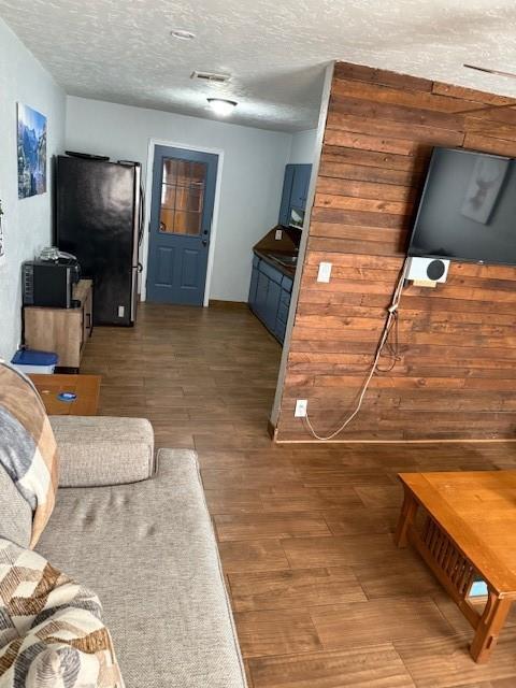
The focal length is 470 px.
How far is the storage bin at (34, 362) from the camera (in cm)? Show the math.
Endpoints: (11, 359), (56, 366)
True size: about 30.4 cm
Size in pixels = sqrt((56 - 11)^2 + (366 - 359)^2) = 46 px
Depth = focal length * true size / size in pixels = 470 * 30.4 / 46 = 310.6 cm
